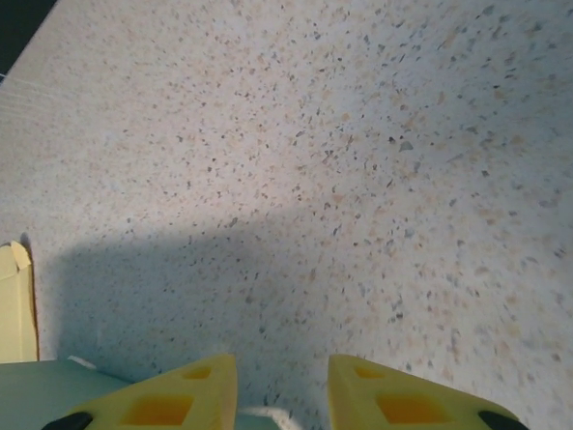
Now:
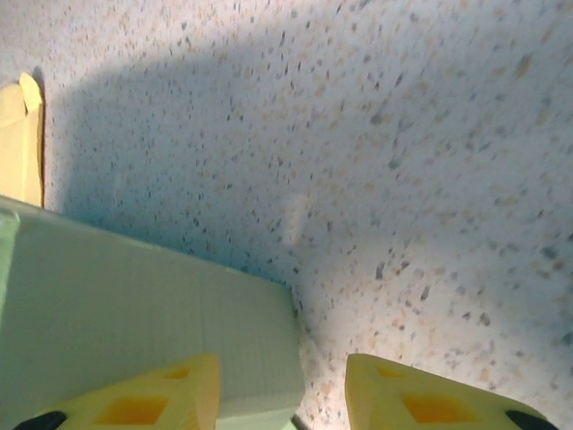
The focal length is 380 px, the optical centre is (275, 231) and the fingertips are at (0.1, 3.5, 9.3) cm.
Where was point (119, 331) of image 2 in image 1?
out of view
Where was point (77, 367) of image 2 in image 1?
out of view
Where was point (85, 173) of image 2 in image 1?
[70, 323]
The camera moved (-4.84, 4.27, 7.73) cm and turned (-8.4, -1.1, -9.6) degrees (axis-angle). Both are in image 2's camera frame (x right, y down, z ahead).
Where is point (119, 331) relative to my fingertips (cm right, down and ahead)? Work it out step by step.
In image 1: out of view, so can't triangulate
Depth by eye ≈ 8.8 cm
Right of the camera = (x - centre x) × depth / focal length = (119 - 275) × 8.8 / 380 = -3.6 cm
Down from the camera = (y - centre y) × depth / focal length = (331 - 231) × 8.8 / 380 = 2.3 cm
Offset = (right, down, depth) - fingertips = (-3.6, 2.3, 8.8) - (0.1, 3.5, 9.3) = (-3.7, -1.2, -0.5) cm
Between the fingers? maybe
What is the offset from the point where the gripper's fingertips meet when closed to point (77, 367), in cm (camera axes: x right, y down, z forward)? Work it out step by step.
In image 1: out of view, so can't triangulate
Depth by eye ≈ 7.8 cm
Right of the camera = (x - centre x) × depth / focal length = (77 - 275) × 7.8 / 380 = -4.1 cm
Down from the camera = (y - centre y) × depth / focal length = (367 - 231) × 7.8 / 380 = 2.8 cm
Offset = (right, down, depth) - fingertips = (-4.1, 2.8, 7.8) - (0.1, 3.5, 9.3) = (-4.2, -0.7, -1.5) cm
Between the fingers? maybe
